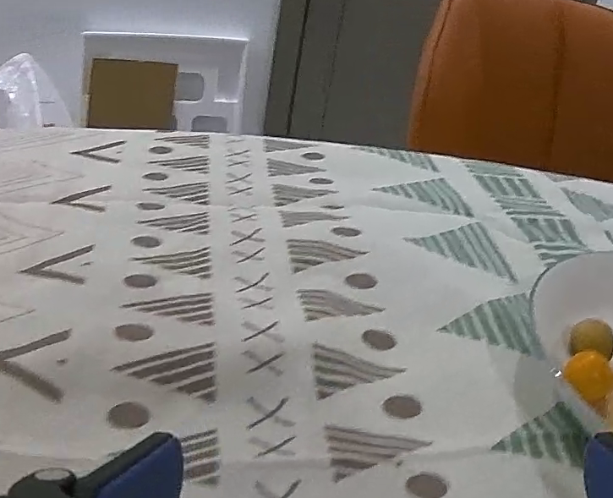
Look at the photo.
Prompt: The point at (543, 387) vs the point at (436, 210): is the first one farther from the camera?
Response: no

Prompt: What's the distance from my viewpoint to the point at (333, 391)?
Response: about 0.284m

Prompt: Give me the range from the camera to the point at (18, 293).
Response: about 0.313m

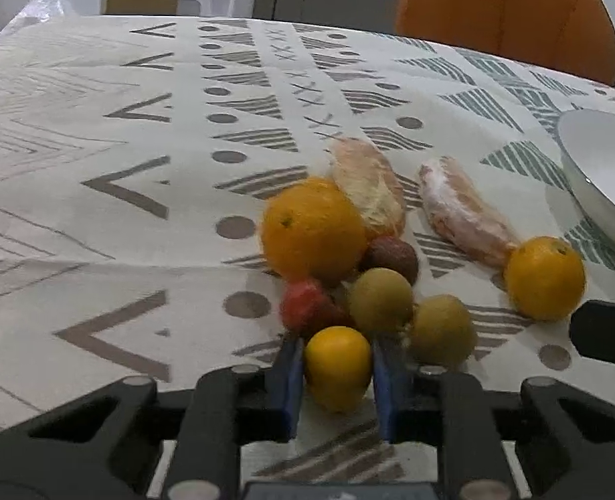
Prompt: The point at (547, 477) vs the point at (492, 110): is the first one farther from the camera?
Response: no

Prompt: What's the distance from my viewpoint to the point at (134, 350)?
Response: about 0.166m

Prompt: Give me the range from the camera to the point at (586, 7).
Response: about 0.713m

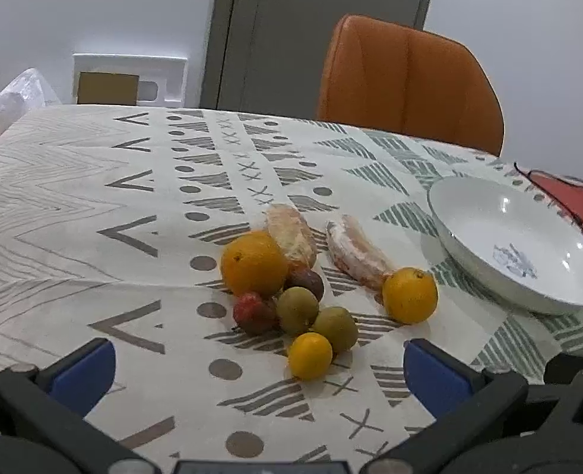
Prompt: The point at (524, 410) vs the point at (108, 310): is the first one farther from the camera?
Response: no

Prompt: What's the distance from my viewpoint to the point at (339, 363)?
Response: about 0.248m

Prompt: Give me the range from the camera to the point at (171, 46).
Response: about 1.550m

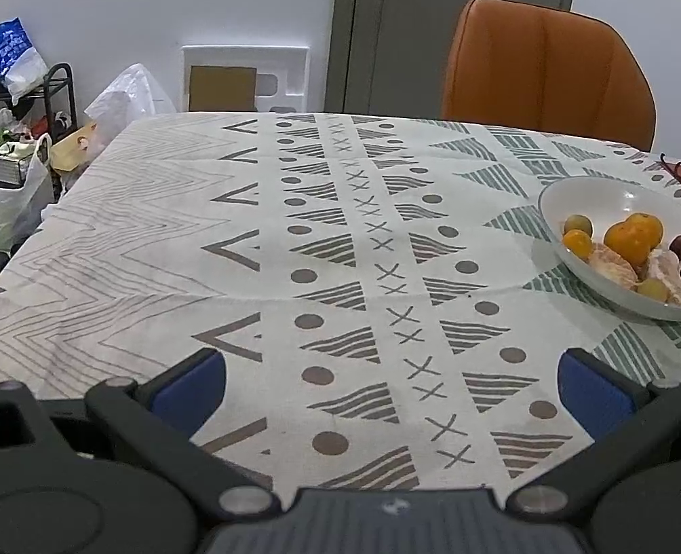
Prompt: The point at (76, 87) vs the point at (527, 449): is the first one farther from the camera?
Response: yes

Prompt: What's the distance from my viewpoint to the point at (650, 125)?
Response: about 0.826m

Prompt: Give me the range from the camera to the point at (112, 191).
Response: about 0.425m

